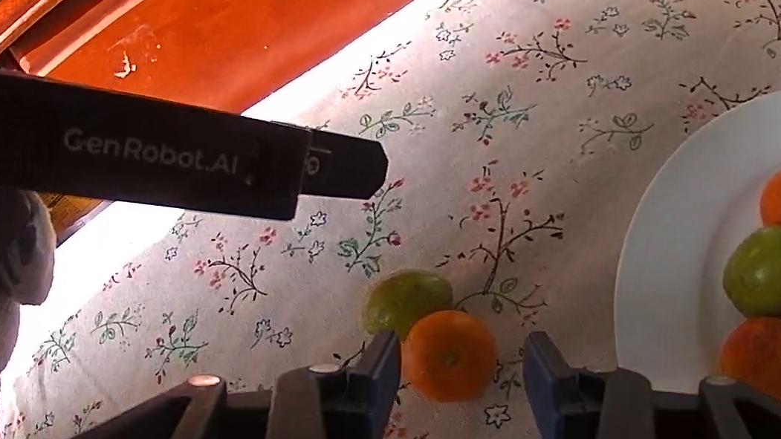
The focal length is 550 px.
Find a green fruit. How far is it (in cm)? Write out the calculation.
Position in the image: (407, 298)
Edges: (362, 327), (440, 277)
Size in the image = sqrt((440 - 362)^2 + (327 - 277)^2) = 93 px
Real size ≈ 3.6 cm
Distance = focal length * real size / size in the image = 550 * 3.6 / 93 = 21.3 cm
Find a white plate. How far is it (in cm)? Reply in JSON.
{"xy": [689, 191], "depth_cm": 19.9}
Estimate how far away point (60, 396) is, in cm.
24.5
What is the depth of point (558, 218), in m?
0.227
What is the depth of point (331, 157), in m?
0.146
